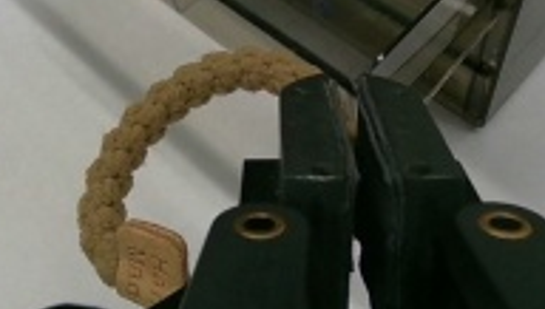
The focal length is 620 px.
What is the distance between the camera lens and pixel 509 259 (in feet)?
0.214

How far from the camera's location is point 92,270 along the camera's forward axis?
231mm

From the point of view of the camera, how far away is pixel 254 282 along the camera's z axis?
6.4cm

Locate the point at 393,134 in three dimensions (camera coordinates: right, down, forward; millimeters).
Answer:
(17, -3, 87)

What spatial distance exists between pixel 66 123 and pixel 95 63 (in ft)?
0.102

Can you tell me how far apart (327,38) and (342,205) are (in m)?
0.194

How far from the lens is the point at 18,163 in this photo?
0.841 ft

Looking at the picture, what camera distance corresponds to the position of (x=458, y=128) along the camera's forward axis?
237mm

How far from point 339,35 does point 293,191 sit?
0.634ft

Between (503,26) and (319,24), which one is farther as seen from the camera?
(319,24)

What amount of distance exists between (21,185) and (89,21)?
85 millimetres

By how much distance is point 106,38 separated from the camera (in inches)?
11.10

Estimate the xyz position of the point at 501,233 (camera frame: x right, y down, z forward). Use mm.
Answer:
(26, 9, 70)

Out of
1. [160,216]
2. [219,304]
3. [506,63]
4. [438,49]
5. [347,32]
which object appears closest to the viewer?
[219,304]

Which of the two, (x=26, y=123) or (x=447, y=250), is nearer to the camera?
(x=447, y=250)

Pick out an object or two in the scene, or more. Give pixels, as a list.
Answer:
- braided ring (146,145)

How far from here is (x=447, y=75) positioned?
0.553 feet

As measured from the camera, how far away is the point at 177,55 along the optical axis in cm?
27.2
